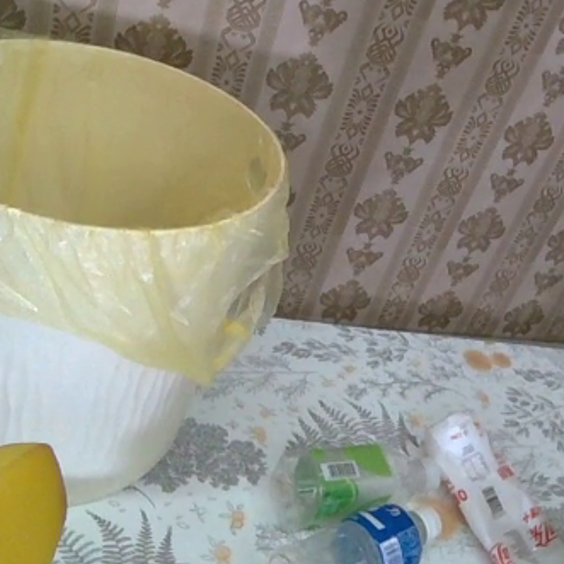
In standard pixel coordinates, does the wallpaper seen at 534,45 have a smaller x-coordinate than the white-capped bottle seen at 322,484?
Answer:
no
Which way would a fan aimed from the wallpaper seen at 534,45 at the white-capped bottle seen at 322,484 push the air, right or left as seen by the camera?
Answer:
left
